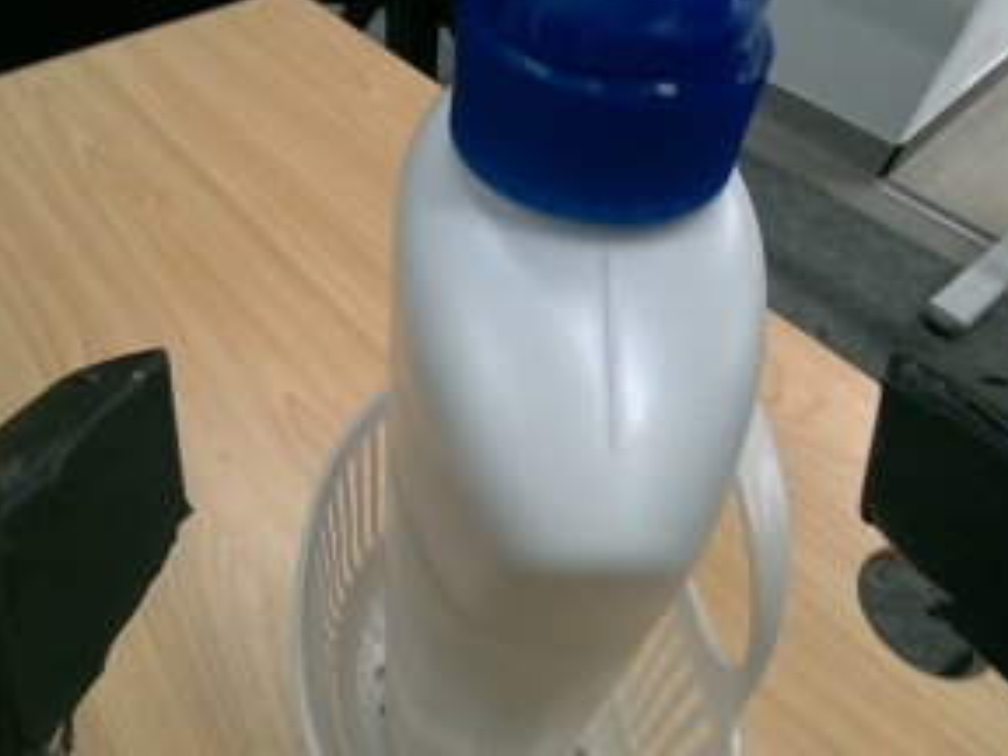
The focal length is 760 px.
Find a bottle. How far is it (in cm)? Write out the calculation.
Position in the image: (575, 341)
Edge pixels: (394, 331), (761, 341)
Size in pixels = sqrt((761 - 394)^2 + (341 - 331)^2) = 367 px
Actual size: about 4.5 cm
Depth = focal length * actual size / size in pixels = 760 * 4.5 / 367 = 9.3 cm
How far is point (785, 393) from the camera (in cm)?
33.9
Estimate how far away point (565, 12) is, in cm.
7.7
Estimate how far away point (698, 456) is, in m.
0.083
